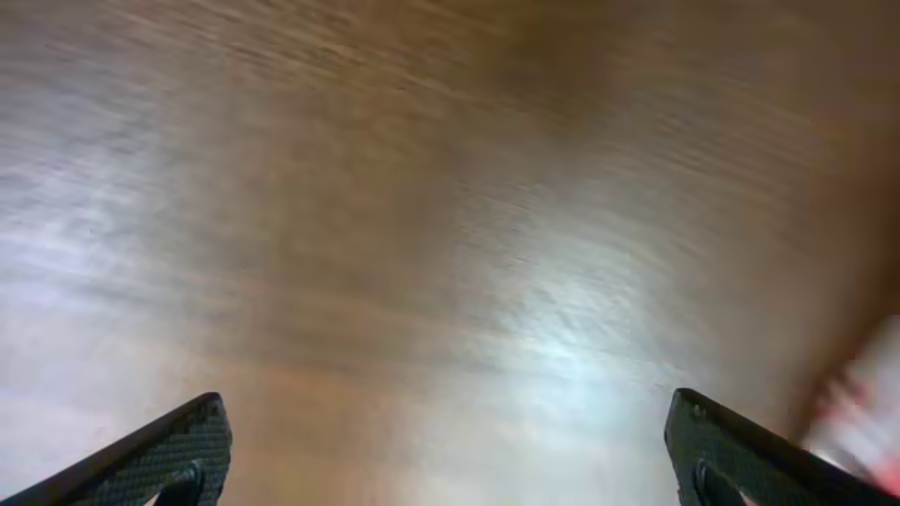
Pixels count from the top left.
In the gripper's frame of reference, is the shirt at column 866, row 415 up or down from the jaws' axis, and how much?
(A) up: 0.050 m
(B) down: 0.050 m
B
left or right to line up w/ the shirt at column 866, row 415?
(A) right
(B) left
A
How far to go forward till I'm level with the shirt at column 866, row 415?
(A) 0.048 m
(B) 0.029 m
A
